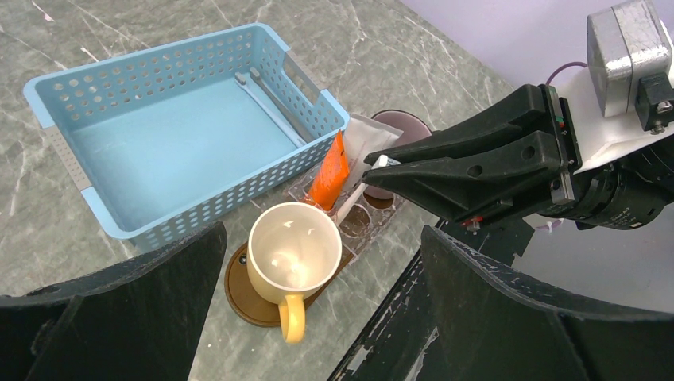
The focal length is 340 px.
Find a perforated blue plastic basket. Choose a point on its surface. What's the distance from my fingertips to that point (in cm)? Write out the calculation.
Where the fingertips would meet: pixel (322, 233), depth ≈ 14.9 cm
Perforated blue plastic basket: pixel (174, 148), depth ≈ 44.4 cm
Forward = object depth - fingertip depth = 44.4 - 14.9 = 29.5 cm
Right of the fingertips ≈ -20.4 cm
Down from the fingertips ≈ -7.5 cm
Total distance = √(forward² + right² + down²) = √(29.5² + (-20.4)² + (-7.5)²) = 36.6 cm
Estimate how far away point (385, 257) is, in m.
0.46
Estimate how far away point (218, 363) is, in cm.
34.6
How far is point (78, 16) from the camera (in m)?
0.50
